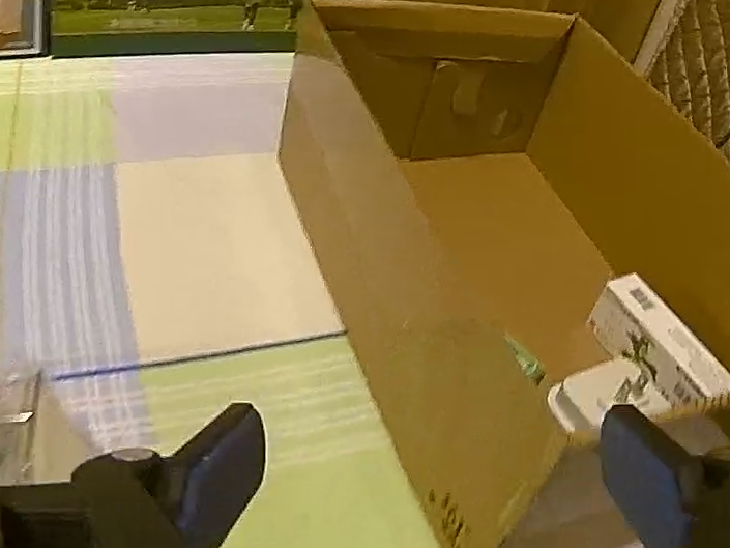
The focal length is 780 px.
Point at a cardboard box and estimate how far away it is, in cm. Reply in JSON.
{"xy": [479, 164], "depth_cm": 60.6}
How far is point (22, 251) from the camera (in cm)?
41.5
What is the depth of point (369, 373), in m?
0.412
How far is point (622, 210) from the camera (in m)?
0.527
